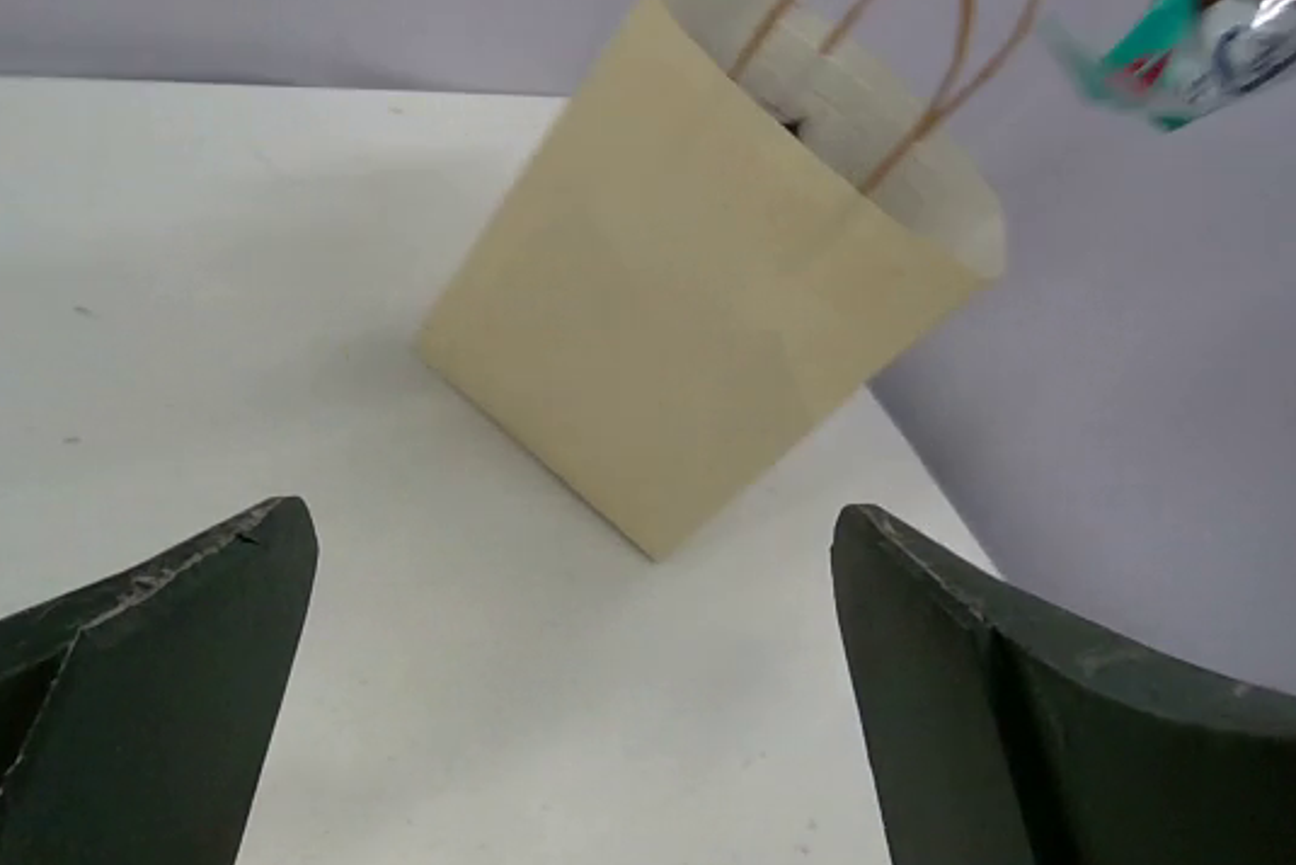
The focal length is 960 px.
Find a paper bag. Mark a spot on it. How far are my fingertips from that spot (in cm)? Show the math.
Where the fingertips would meet: pixel (567, 523), depth ≈ 14.9 cm
Paper bag: pixel (742, 224), depth ≈ 45.8 cm
Ahead = object depth − fingertip depth = 45.8 − 14.9 = 30.9 cm
Right of the fingertips ≈ 7.3 cm
Down from the fingertips ≈ -10.9 cm
Distance = √(ahead² + right² + down²) = √(30.9² + 7.3² + (-10.9)²) = 33.6 cm
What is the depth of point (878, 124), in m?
0.555
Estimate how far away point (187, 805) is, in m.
0.108
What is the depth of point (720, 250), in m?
0.470
